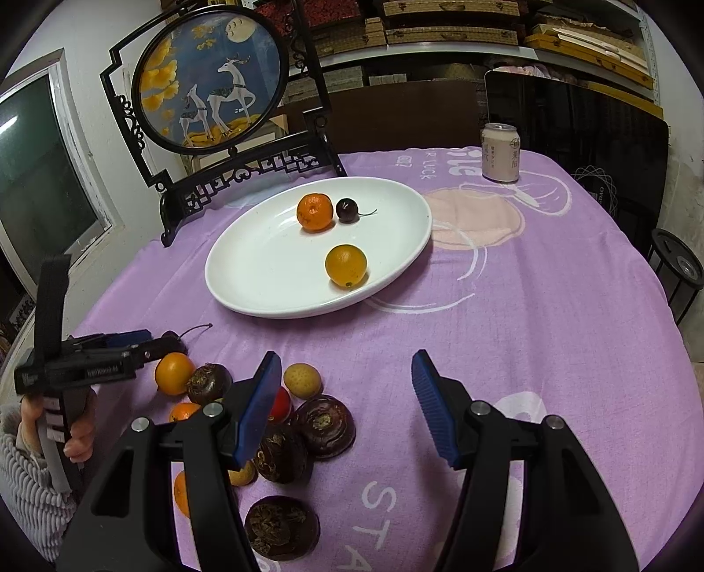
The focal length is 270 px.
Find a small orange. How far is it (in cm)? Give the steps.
Pixel: (313, 213)
Edges: (314, 193), (314, 231)
Apparent size = 231 - 193 = 38 px
True size ≈ 4.6 cm
Depth = focal length × true size / apparent size = 270 × 4.6 / 38 = 32.7 cm
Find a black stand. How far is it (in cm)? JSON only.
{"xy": [306, 149], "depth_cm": 47.6}
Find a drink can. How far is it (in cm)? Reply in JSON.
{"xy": [500, 137], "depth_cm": 31.3}
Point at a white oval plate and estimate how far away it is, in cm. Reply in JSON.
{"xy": [265, 267], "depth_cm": 29.8}
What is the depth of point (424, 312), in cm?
21.5
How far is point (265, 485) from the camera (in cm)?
13.4
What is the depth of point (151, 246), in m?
0.472
